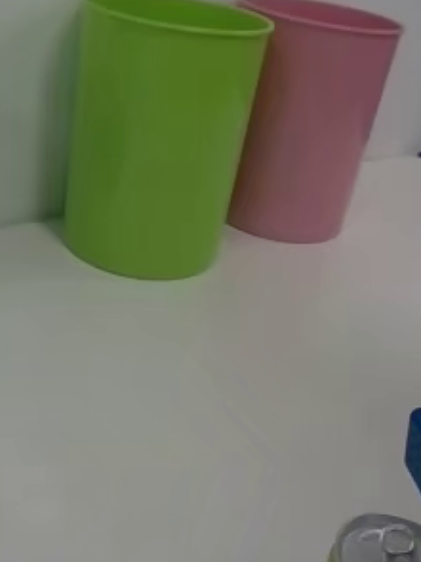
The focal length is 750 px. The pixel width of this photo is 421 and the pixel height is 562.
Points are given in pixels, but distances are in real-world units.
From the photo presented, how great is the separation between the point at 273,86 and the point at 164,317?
25.5 cm

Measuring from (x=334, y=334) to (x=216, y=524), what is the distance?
0.820ft

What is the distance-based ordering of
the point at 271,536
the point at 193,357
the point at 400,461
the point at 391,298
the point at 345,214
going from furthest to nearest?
the point at 345,214
the point at 391,298
the point at 193,357
the point at 400,461
the point at 271,536

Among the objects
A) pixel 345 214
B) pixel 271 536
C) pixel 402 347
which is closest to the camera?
pixel 271 536

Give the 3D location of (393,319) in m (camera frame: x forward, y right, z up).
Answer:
(0.683, 0.159, -0.032)

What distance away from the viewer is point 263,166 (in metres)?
0.749

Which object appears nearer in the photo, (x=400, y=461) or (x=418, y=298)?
(x=400, y=461)

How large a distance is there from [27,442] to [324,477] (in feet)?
0.606

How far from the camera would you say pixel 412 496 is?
484 mm

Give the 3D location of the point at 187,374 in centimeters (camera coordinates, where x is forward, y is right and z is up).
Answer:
(54.9, -1.8, -6.7)

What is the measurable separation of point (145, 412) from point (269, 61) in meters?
0.369

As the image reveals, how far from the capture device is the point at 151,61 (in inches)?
22.31

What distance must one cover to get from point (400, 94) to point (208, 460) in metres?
0.713

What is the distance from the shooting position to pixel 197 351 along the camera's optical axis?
22.69 inches

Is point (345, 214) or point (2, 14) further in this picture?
point (345, 214)

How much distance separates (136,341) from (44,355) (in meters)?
0.074

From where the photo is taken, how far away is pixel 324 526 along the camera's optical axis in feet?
1.461

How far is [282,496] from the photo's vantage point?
18.10 inches

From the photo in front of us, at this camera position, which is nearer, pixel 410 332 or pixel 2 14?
pixel 2 14

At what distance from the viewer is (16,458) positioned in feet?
1.449

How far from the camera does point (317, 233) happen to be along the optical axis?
31.10 inches

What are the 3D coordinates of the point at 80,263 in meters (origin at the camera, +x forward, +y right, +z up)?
(0.662, -0.116, 0.016)

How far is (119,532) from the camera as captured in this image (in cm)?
41.0
